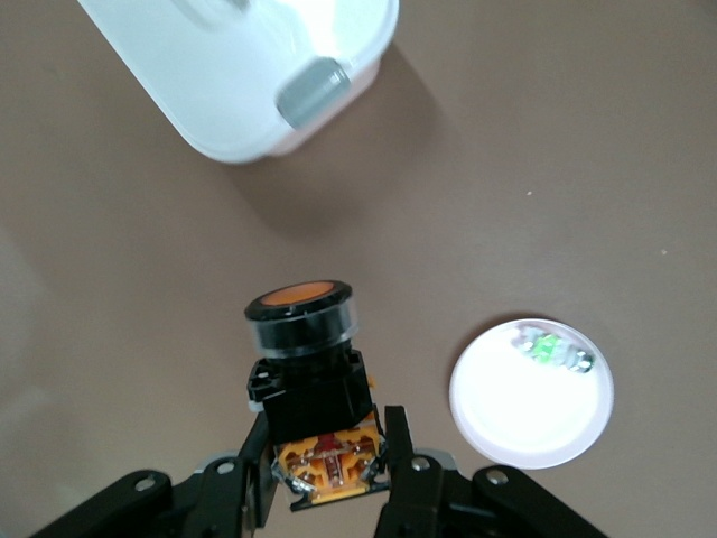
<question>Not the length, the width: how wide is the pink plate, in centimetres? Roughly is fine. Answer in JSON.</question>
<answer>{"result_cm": 19}</answer>
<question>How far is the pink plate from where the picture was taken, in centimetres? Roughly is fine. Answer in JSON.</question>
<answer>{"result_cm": 53}</answer>
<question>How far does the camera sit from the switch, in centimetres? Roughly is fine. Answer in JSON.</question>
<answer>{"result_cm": 13}</answer>
